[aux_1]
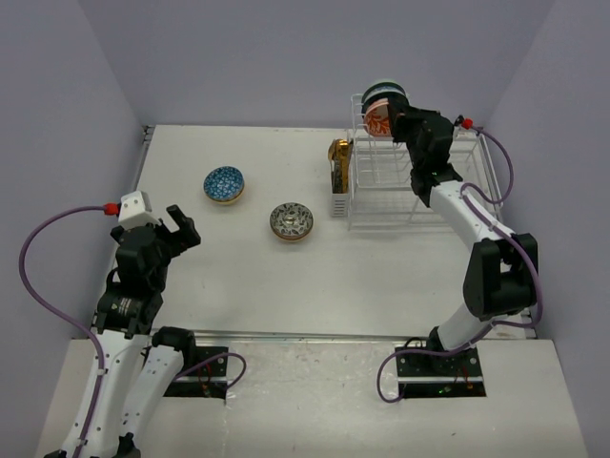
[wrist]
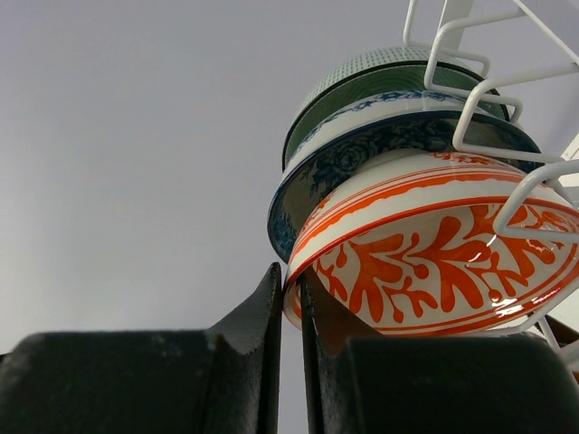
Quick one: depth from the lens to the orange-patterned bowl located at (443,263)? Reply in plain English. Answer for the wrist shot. Approximately 6.9 in.
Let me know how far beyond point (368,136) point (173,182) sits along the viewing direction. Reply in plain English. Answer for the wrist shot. Looks like 13.4 in.
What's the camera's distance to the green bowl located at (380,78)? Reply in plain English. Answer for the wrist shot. About 5.7 in from the camera.
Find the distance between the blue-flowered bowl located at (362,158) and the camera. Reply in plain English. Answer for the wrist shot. 5.4 in, roughly.
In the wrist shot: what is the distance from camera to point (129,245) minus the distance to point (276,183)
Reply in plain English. By about 4.3 in.
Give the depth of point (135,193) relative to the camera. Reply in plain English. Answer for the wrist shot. Point (135,193) sits about 19.2 in away.
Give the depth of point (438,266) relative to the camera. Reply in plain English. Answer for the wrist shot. Approximately 6.9 in.
